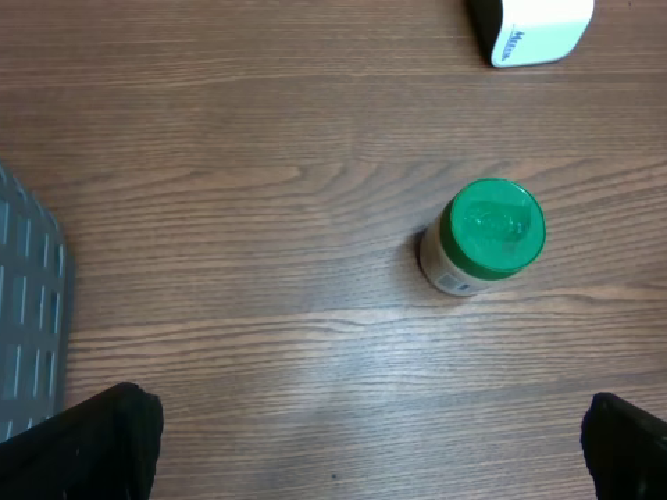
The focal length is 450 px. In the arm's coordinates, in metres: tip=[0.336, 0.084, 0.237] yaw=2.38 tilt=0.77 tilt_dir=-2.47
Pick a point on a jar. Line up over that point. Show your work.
Jar: at (487, 234)
Spot straight below the gripper: (324, 397)
Error right in the image ≈ 0.096 m
Error up in the image ≈ 0.100 m
Image right, in the arm's axes = (cos(yaw), sin(yaw)) = (cos(2.38), sin(2.38)) = (-0.724, 0.690)
Image up, in the arm's axes = (-sin(yaw), cos(yaw)) = (-0.690, -0.724)
Move = error right × image right + error up × image up = 0.096 × (-0.724, 0.690) + 0.100 × (-0.690, -0.724) = (-0.139, -0.006) m
New position = tip + move = (0.336, 0.084) + (-0.139, -0.006) = (0.197, 0.078) m
Length of the move = √((-0.139)² + (-0.006)²) = 0.139 m
Lined up before moving (within 0.02 m)? 0.139 ≥ 0.02, so no
